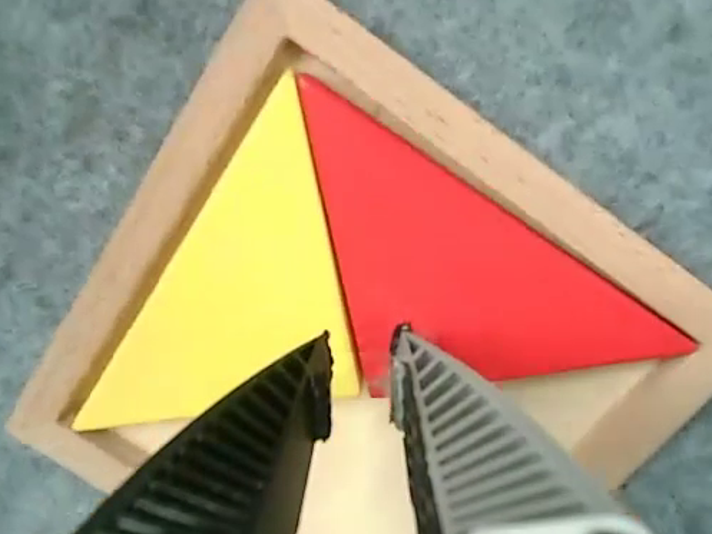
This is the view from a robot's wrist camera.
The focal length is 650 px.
camera range to the square wooden tray located at <509, 168>	12.2 cm
point <238, 295> camera depth	13.5 cm
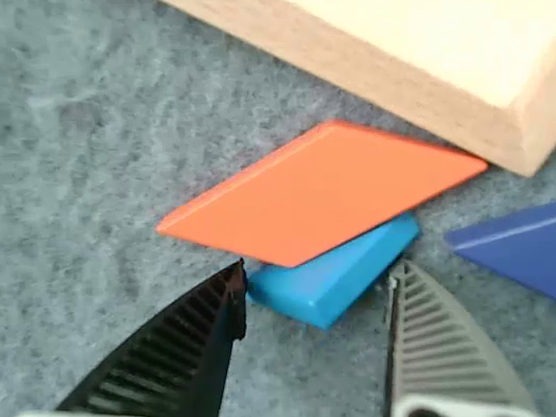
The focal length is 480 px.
camera range to point <104, 176>	12.1 cm
the orange parallelogram located at <319, 195> camera depth	10.6 cm
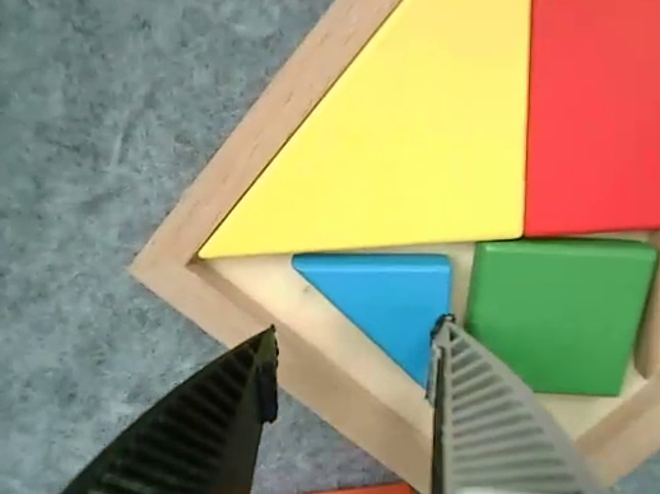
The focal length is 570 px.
camera range to the blue triangle located at <385, 298>	12.7 cm
point <283, 391> camera depth	14.6 cm
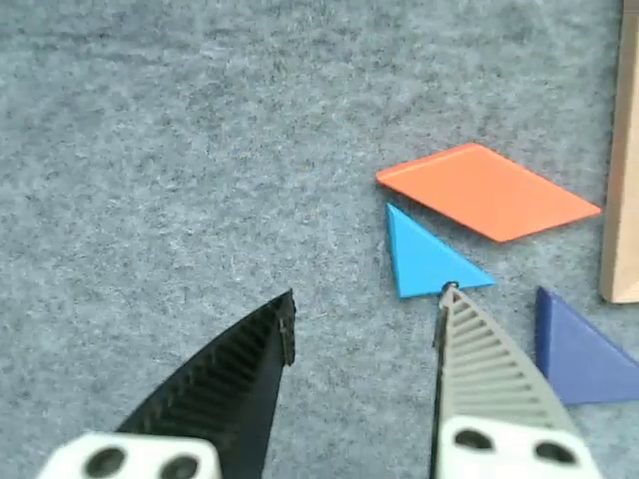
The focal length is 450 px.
camera range to the square wooden tray located at <621, 150>	14.6 cm
the grey carpet located at <150, 150> camera depth	16.2 cm
